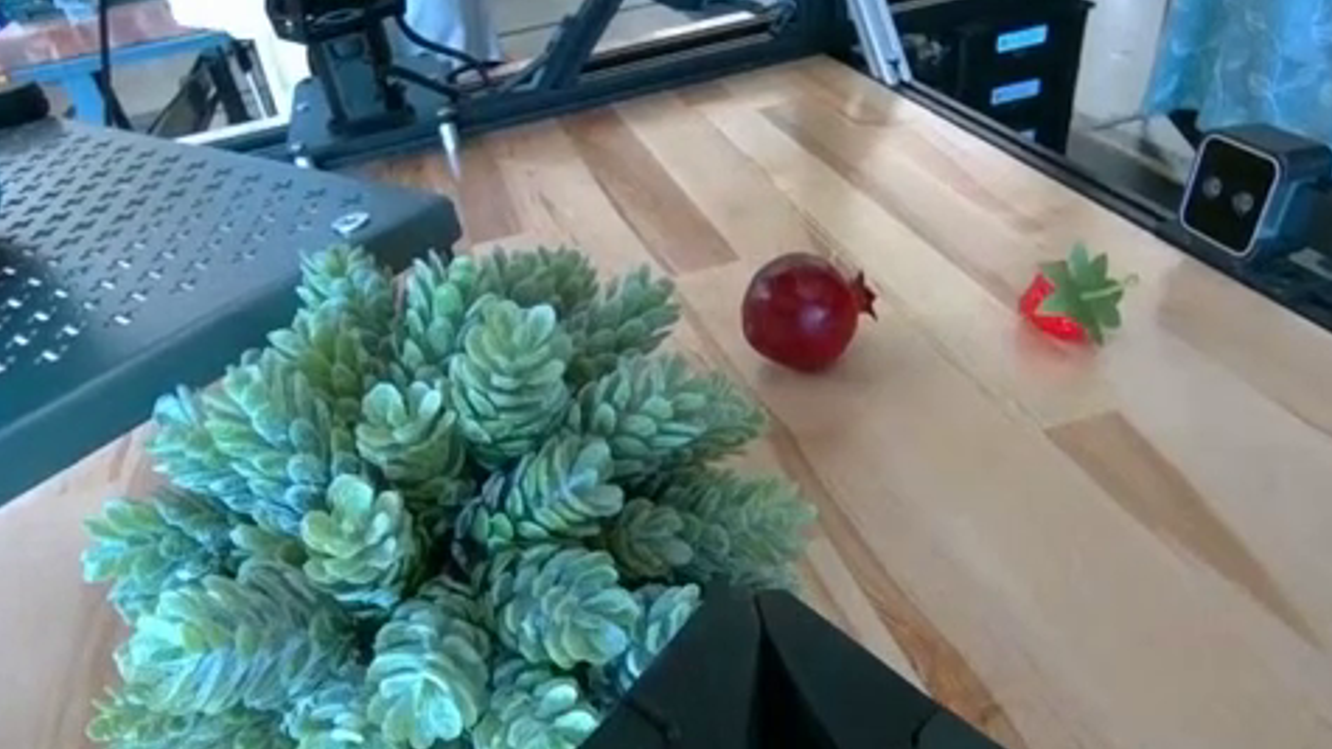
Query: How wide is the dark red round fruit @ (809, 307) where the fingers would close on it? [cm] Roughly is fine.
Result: Something like 5 centimetres.
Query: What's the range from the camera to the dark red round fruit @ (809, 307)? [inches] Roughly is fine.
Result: About 15 inches.
